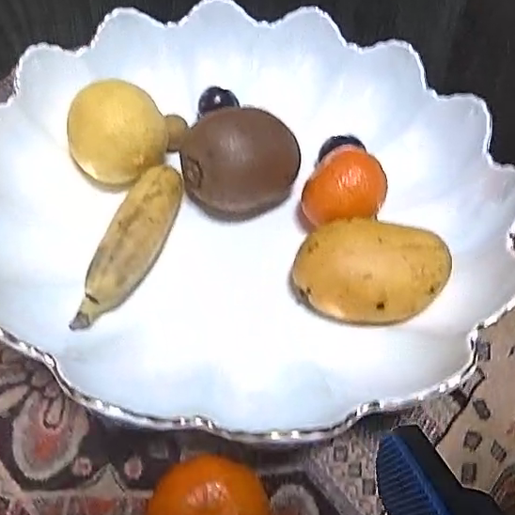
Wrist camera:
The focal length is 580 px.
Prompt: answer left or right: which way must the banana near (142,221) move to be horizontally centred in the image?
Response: Right

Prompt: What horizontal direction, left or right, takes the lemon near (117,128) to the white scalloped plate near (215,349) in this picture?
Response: Right

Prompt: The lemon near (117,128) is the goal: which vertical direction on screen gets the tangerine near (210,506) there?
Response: Up

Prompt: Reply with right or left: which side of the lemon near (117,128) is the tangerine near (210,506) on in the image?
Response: Right

